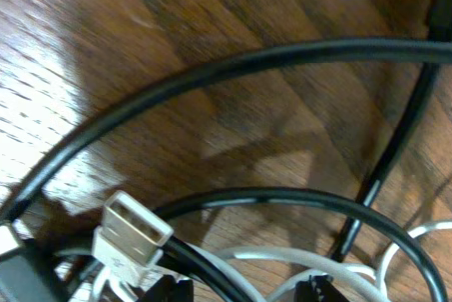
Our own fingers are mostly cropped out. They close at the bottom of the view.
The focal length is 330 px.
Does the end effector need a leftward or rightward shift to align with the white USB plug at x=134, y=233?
left

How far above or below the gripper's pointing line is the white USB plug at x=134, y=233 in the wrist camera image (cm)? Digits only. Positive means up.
2.8

